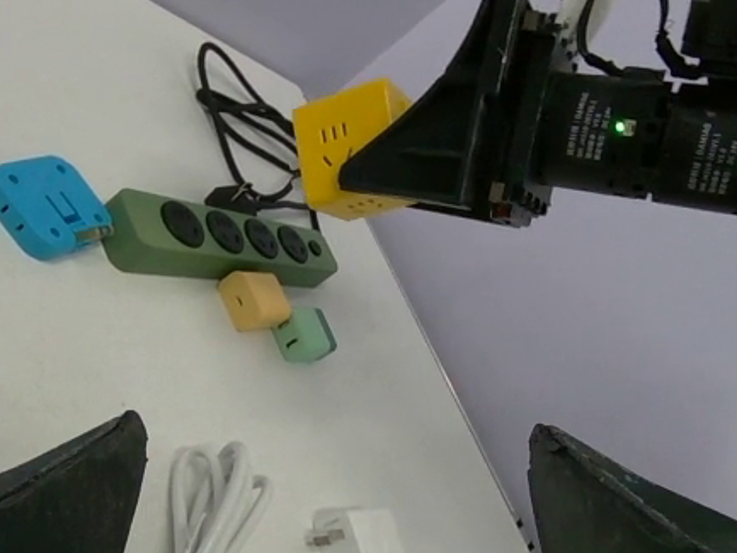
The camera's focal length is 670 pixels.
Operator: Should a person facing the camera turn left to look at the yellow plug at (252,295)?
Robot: no
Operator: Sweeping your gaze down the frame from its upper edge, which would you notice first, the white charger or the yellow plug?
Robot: the yellow plug
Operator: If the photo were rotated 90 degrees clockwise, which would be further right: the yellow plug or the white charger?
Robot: the yellow plug
